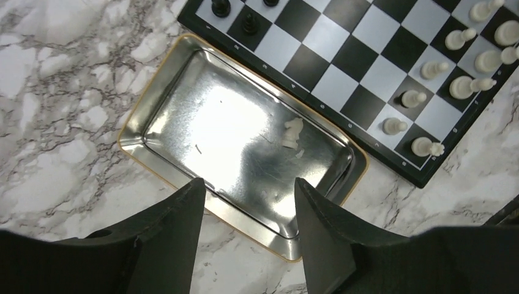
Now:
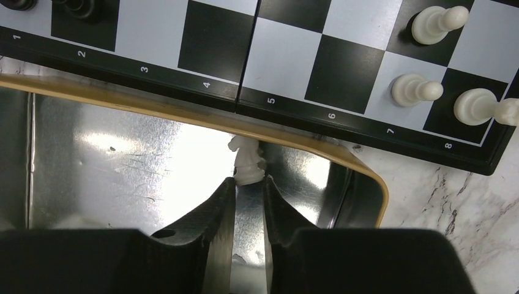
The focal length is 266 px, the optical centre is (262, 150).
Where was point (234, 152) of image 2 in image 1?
[287, 128]
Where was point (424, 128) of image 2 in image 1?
[394, 149]
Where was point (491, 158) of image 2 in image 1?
[424, 178]
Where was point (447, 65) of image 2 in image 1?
[414, 121]
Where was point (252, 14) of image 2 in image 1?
[329, 61]
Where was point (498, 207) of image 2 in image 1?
[422, 216]
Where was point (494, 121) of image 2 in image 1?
[430, 158]
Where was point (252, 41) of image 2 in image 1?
[324, 74]
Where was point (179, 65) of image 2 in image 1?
[283, 71]
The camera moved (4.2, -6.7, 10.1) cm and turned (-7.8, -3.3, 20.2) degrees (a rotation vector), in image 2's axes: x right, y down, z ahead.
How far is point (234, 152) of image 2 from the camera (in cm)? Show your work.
In image 1: (287, 128)
Lens distortion: small
Corrected for the turn = (287, 128) rotated by (7.8, 3.3, -20.2) degrees = (287, 81)
Disparity in y = 81 - 152 = -71 px
Pixels from centre = 81 - 150 = -69 px
Depth = (focal length * move down - pixels from centre * move ahead) / disparity = (266 * (-6.7) - (-69) * 10.1) / (-71) = (-1782.2 - (-696.9)) / (-71) = -1085.3 / (-71) = 15.3 cm
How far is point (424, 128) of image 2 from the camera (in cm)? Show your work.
In image 1: (394, 149)
Lens distortion: small
Corrected for the turn = (394, 149) rotated by (7.8, 3.3, -20.2) degrees = (401, 62)
Disparity in y = 62 - 128 = -66 px
Pixels from centre = 62 - 150 = -88 px
Depth = (focal length * move down - pixels from centre * move ahead) / disparity = (266 * (-6.7) - (-88) * 10.1) / (-66) = (-1782.2 - (-888.8)) / (-66) = -893.4 / (-66) = 13.5 cm
